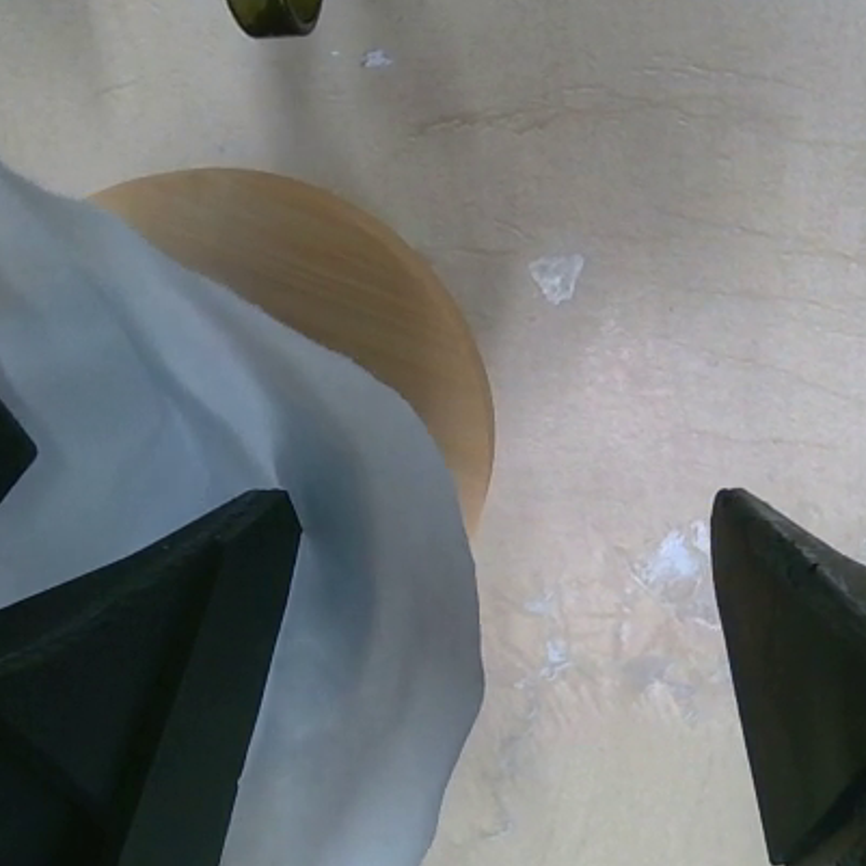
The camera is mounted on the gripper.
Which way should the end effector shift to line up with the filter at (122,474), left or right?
left
